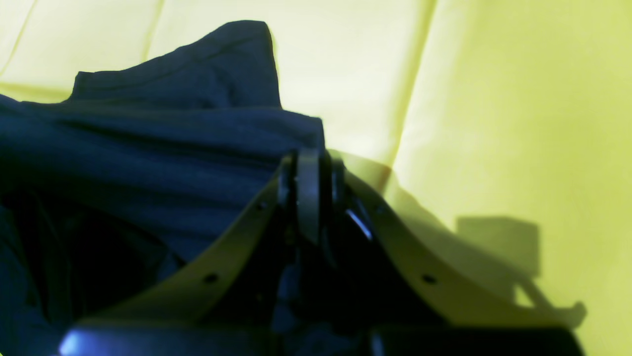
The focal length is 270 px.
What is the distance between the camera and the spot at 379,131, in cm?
19.3 cm
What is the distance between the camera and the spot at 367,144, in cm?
19.4 cm
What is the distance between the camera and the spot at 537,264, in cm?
16.8 cm
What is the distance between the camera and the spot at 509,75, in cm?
18.0 cm
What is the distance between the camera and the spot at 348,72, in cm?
19.9 cm
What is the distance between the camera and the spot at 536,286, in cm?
16.8 cm
